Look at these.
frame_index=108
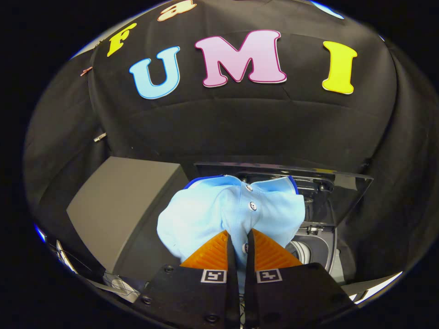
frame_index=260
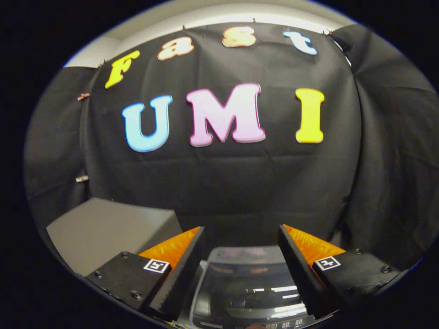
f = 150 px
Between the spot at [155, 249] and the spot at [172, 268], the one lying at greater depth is the spot at [155, 249].
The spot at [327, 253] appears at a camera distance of 6.5 centimetres.
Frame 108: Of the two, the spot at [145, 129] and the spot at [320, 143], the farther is the spot at [145, 129].
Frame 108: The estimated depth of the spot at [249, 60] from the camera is 24.3 centimetres.
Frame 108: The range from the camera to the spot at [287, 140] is 37.0 centimetres.
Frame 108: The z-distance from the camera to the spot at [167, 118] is 43.4 centimetres.
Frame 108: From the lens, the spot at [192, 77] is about 31.0 centimetres away.
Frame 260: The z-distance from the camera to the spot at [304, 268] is 5.7 centimetres.
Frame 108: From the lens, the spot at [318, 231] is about 17.4 centimetres away.
